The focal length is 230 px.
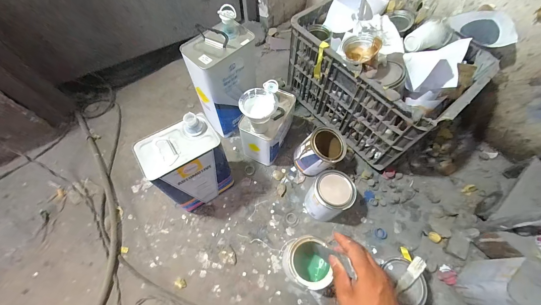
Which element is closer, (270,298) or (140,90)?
(270,298)

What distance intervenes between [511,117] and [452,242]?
0.419 m

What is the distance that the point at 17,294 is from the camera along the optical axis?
1.824 ft

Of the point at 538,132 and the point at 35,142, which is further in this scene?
the point at 35,142

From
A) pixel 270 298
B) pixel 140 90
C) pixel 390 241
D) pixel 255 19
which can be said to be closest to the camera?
pixel 270 298

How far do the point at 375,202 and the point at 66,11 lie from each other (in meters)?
1.130

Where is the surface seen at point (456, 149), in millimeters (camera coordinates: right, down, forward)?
(627, -8, 771)

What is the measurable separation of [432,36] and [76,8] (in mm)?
1063

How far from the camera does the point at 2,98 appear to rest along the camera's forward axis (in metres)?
0.629

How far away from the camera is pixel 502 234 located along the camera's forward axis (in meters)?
0.545

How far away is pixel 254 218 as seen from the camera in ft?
2.188

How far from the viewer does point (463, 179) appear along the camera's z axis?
73.8 centimetres

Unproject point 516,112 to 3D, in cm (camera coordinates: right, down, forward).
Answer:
(72.2, -11.7, 67.2)

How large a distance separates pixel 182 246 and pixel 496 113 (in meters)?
1.023

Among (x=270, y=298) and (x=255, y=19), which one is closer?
(x=270, y=298)

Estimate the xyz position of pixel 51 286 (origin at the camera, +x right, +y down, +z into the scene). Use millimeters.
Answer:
(-548, 334, 572)

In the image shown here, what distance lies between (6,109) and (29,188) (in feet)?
0.775

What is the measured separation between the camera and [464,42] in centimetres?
59.4

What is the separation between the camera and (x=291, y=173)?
0.741 m

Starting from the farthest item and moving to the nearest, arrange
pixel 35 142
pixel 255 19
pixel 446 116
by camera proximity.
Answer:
pixel 255 19
pixel 35 142
pixel 446 116

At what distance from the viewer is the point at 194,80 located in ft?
1.974

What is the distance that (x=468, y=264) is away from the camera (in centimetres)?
61.6

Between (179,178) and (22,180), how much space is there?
0.609 metres
